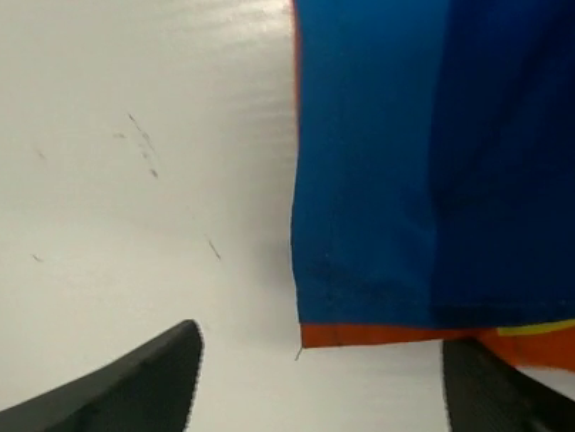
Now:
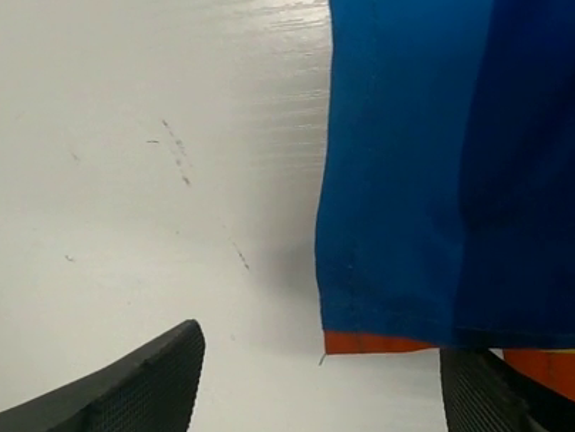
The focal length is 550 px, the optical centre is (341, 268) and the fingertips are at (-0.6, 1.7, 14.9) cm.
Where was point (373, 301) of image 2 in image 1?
[350, 288]
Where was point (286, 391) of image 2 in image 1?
[264, 384]
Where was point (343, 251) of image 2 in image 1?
[320, 242]
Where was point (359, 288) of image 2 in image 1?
[336, 277]
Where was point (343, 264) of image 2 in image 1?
[320, 254]
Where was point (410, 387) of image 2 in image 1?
[385, 369]
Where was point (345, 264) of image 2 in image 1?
[321, 254]
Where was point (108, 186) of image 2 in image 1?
[76, 183]
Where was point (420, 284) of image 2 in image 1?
[396, 269]
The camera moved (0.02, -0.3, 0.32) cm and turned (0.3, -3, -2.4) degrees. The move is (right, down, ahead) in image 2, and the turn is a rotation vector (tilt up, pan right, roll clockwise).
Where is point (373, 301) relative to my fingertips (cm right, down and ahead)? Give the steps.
Match in image 1: (350, 288)
Lens distortion: small
Corrected for the turn = (350, 288) rotated by (-0.3, 3, 2.4) degrees = (378, 292)
Parallax in y = 292 - 301 = -9 px, too small to triangulate
Depth by eye ≈ 14.7 cm
Right of the camera = (x - centre x) · depth / focal length = (373 - 341) · 14.7 / 550 = 0.9 cm
Down from the camera = (y - centre y) · depth / focal length = (301 - 268) · 14.7 / 550 = 0.9 cm
Offset = (right, down, depth) - fingertips = (0.9, 0.9, 14.7) - (-0.6, 1.7, 14.9) = (1.5, -0.8, -0.2) cm
Would closing now pinch that exact spot? yes
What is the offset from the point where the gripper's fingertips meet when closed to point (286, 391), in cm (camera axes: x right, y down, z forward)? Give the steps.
Match in image 1: (264, 384)
Lens distortion: small
Corrected for the turn = (264, 384) rotated by (-0.3, 3, 2.4) degrees = (288, 384)
Parallax in y = 384 - 391 = -7 px, too small to triangulate
Depth by eye ≈ 19.4 cm
Right of the camera = (x - centre x) · depth / focal length = (286 - 341) · 19.4 / 550 = -1.9 cm
Down from the camera = (y - centre y) · depth / focal length = (391 - 268) · 19.4 / 550 = 4.3 cm
Offset = (right, down, depth) - fingertips = (-1.9, 4.3, 19.4) - (-0.6, 1.7, 14.9) = (-1.3, 2.6, 4.5) cm
Would closing now pinch that exact spot? no
